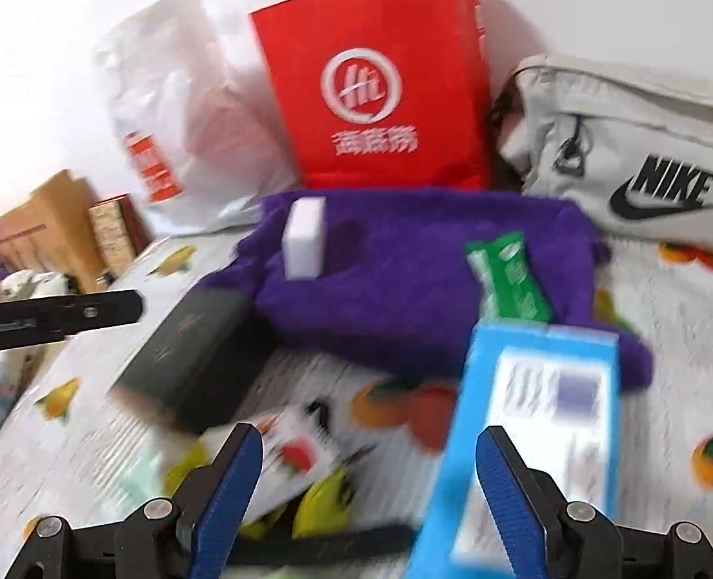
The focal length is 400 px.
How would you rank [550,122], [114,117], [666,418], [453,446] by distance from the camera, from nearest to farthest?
[453,446]
[666,418]
[550,122]
[114,117]

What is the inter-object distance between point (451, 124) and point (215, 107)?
0.27 m

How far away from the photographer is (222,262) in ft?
1.54

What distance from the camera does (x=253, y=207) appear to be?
49.2 cm

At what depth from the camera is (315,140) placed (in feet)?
1.48

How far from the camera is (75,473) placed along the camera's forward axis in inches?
10.53

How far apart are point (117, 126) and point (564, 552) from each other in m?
0.58

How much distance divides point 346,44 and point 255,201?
229 millimetres

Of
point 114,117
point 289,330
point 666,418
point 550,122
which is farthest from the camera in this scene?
point 114,117

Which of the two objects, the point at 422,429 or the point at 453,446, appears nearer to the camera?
the point at 453,446

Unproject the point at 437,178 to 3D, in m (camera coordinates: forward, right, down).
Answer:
(0.418, 0.087, -0.123)

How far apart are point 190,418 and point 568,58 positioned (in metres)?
0.45

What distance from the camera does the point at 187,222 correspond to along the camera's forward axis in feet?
1.71

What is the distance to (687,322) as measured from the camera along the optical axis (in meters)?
0.25

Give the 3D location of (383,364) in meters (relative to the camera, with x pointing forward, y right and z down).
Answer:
(0.283, 0.020, 0.054)

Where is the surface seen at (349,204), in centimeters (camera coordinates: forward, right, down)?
(45.5, -0.8, -9.9)

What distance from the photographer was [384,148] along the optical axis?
419 millimetres

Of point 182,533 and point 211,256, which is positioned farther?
point 211,256

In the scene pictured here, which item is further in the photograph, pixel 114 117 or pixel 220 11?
pixel 220 11

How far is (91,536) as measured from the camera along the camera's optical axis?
5.9 cm

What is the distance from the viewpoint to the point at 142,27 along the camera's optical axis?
1.080 ft

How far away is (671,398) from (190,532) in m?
0.30

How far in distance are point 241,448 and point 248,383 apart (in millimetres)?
216
